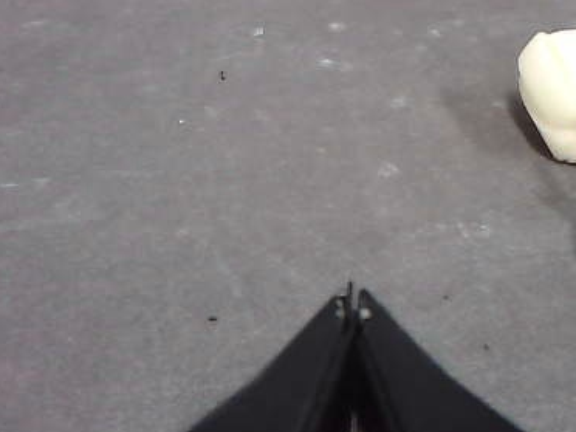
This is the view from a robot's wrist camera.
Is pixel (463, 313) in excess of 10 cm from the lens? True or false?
True.
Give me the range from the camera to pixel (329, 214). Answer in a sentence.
The z-distance from the camera to pixel (329, 214) is 36.0 cm.
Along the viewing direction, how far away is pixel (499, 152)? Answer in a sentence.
Pixel (499, 152) appears at a camera distance of 40.0 cm.
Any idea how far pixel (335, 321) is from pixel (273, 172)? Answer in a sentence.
The distance separating pixel (335, 321) and pixel (273, 172) is roughly 28.5 cm.
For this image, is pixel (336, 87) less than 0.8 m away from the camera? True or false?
True.
